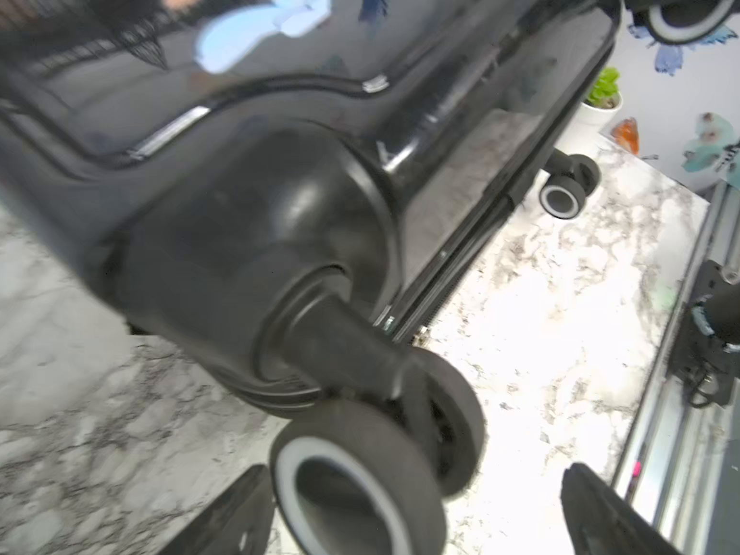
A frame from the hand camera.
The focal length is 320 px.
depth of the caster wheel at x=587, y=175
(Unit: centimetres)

Approximately 37.2 centimetres.

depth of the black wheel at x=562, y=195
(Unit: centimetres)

Approximately 37.4 centimetres.

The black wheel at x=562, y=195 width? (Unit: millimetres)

Approximately 52 millimetres.

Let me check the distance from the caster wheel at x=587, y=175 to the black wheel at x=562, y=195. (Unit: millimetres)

Approximately 36 millimetres.

